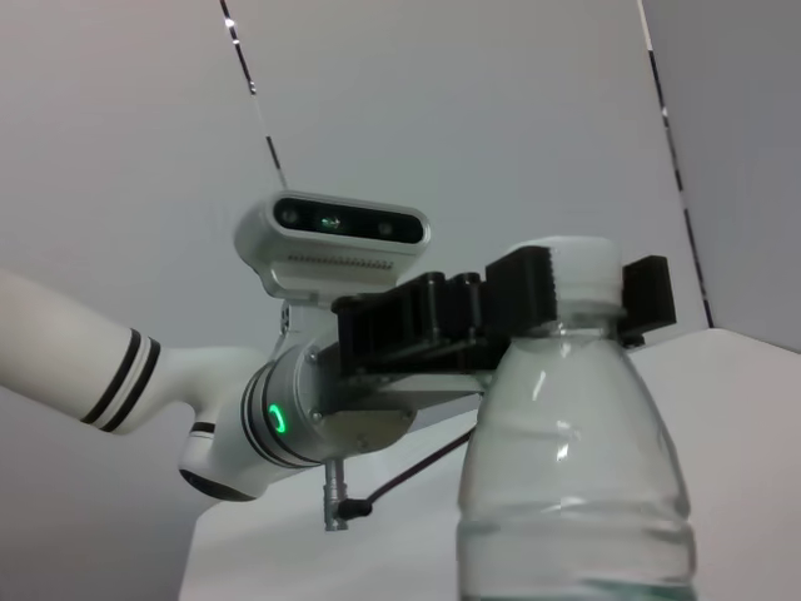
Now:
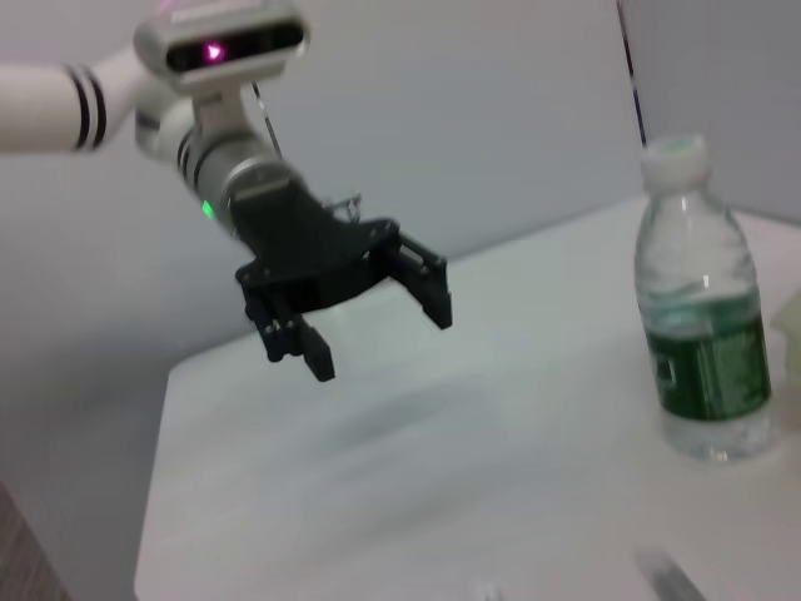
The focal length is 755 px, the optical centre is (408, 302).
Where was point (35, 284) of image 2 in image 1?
[67, 423]
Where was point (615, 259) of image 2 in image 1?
[675, 409]
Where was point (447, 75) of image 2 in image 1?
[492, 212]
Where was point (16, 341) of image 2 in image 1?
[44, 481]
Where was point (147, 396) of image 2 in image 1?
[173, 541]
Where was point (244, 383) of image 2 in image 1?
[273, 539]
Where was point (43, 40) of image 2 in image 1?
[90, 182]
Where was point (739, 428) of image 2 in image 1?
out of view
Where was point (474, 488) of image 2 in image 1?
out of view
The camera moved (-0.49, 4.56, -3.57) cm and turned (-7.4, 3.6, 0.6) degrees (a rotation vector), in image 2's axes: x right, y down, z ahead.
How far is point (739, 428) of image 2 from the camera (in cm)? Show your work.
In image 1: out of view, so can't triangulate
Depth by eye ≈ 40.8 cm
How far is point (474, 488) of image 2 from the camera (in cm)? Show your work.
In image 1: out of view, so can't triangulate
Depth by eye ≈ 46.2 cm
